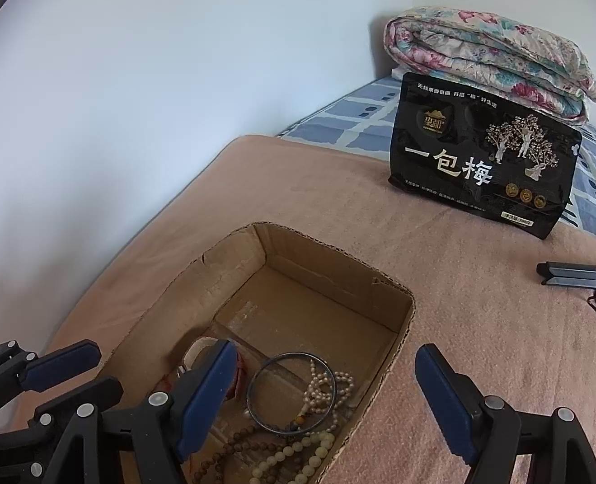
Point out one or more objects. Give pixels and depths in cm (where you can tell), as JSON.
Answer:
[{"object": "blue-grey bangle", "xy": [292, 391]}, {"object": "black snack bag", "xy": [484, 176], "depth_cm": 26.9}, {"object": "white pearl strand", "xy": [321, 388]}, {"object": "folded floral quilt", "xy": [493, 63], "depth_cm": 56.5}, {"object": "open cardboard box", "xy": [402, 330], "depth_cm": 16.9}]

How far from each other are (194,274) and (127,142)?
9.98 inches

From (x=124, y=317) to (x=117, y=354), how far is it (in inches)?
4.27

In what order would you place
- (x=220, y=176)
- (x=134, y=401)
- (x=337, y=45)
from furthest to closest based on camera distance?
1. (x=337, y=45)
2. (x=220, y=176)
3. (x=134, y=401)

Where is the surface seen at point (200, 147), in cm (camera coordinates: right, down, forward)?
(-16.9, -16.5, 44.2)

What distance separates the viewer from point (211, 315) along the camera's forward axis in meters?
0.251

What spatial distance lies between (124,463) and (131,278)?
0.228m

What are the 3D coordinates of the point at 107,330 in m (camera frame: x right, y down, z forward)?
(-0.232, 0.098, 0.264)

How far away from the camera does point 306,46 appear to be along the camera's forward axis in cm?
53.8

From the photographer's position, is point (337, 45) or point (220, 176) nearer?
point (220, 176)

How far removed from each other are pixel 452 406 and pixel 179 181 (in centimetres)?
46.7

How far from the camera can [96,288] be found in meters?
0.315

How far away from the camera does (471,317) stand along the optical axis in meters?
0.213

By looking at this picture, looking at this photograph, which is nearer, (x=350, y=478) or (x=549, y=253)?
(x=350, y=478)

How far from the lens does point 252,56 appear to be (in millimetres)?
443

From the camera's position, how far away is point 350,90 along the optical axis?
2.471 feet

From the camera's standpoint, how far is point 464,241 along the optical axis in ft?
0.904

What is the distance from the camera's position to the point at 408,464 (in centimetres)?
14.2
